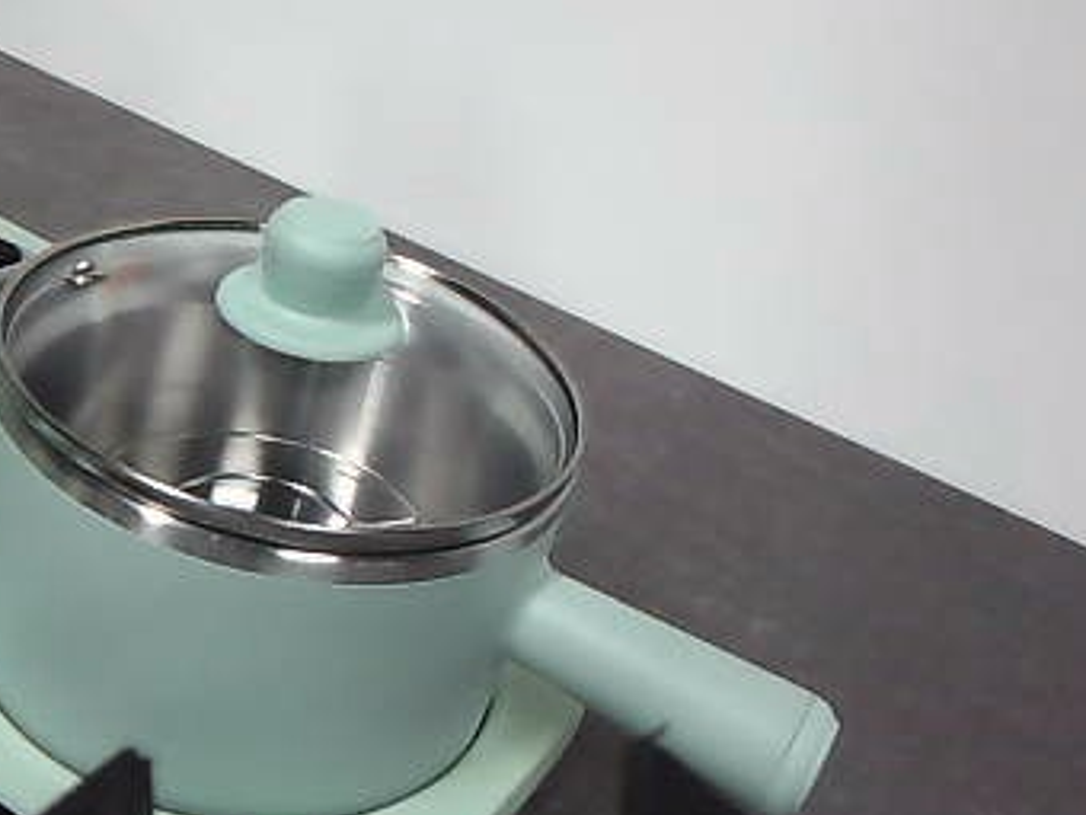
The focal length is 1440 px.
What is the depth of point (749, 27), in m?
0.70
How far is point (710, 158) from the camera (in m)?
0.73
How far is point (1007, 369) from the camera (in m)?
0.70
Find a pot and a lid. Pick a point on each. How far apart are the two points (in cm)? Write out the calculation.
Pot: at (282, 455), depth: about 43.2 cm
Lid: at (298, 343), depth: about 35.1 cm
Difference across the image: about 2.9 cm
Depth difference = 43.2 - 35.1 = 8.1 cm
Distance = sqrt(difference across the image^2 + depth difference^2) = sqrt(2.9^2 + 8.1^2) = 8.6 cm
